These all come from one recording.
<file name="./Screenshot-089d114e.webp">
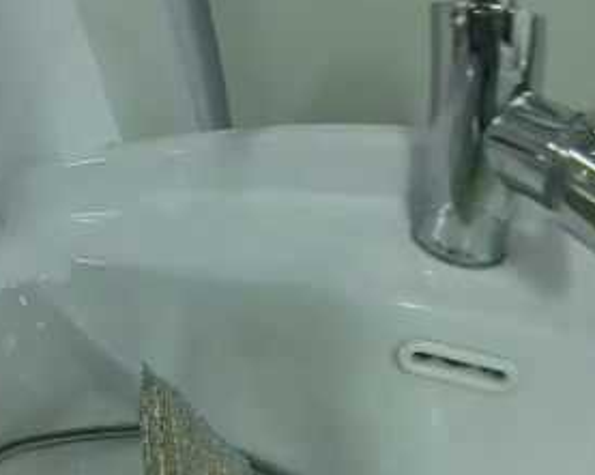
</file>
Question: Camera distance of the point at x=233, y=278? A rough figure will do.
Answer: 0.17 meters.

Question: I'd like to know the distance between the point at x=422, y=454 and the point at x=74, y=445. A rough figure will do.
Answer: 0.24 meters.

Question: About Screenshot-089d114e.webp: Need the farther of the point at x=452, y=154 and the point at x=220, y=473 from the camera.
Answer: The point at x=452, y=154.

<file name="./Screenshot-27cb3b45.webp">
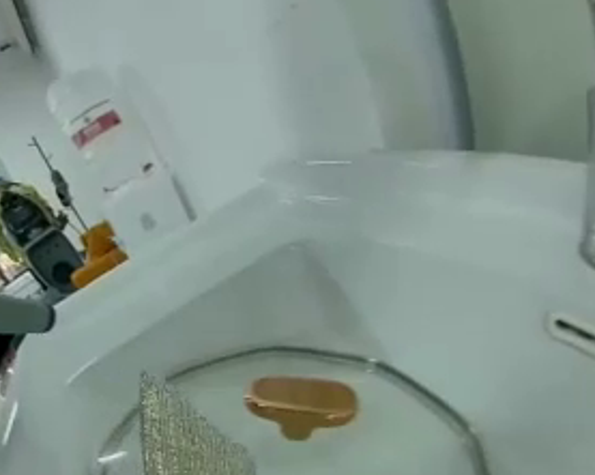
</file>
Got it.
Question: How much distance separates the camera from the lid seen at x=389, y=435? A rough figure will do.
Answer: 0.28 meters.

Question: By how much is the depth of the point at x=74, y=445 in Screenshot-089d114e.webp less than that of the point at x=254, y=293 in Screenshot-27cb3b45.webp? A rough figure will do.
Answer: 0.21 meters.

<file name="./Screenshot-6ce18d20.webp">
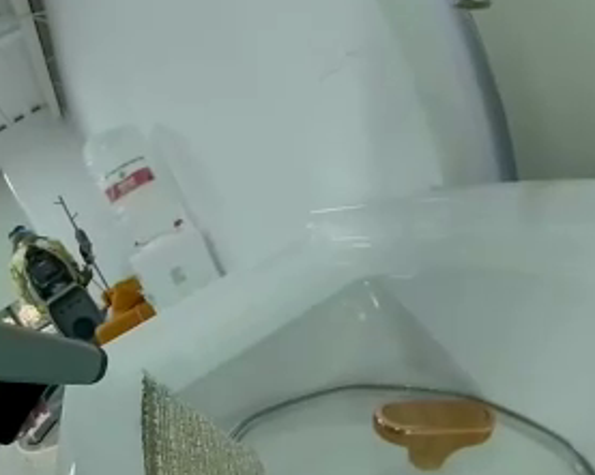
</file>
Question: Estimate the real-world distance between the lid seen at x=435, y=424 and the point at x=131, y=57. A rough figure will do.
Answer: 1.35 meters.

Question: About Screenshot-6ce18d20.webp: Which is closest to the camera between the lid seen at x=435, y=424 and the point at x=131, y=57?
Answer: The lid seen at x=435, y=424.

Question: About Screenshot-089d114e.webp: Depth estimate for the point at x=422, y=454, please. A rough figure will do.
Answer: 0.15 meters.

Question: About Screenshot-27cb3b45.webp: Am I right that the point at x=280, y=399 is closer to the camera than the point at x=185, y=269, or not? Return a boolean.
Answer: True

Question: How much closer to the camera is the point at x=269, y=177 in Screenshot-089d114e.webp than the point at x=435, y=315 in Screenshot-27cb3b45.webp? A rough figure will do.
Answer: 0.07 meters.

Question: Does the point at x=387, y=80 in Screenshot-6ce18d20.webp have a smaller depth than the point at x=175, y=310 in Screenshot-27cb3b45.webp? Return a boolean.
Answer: False

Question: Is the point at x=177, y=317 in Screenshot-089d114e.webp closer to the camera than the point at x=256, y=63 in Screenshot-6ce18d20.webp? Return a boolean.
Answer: True

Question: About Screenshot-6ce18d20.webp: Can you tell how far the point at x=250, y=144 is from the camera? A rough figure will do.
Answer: 0.77 meters.

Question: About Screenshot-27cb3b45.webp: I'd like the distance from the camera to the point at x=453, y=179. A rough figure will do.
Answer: 0.35 meters.

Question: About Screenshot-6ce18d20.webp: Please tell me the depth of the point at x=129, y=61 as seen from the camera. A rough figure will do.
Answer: 1.11 meters.

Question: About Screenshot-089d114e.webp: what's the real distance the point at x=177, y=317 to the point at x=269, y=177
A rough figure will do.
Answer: 0.11 meters.

